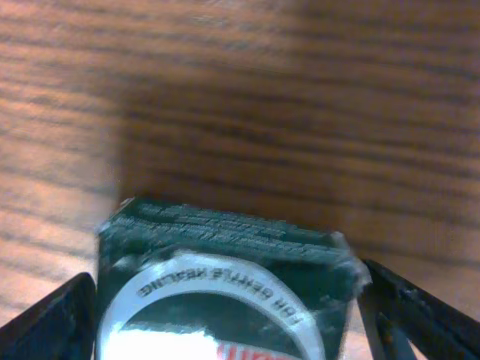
[request] What's the move from fingertips to the dark green packet, per gripper axis in meters?
[reply] 0.003 meters right, 0.019 meters up and 0.016 meters back
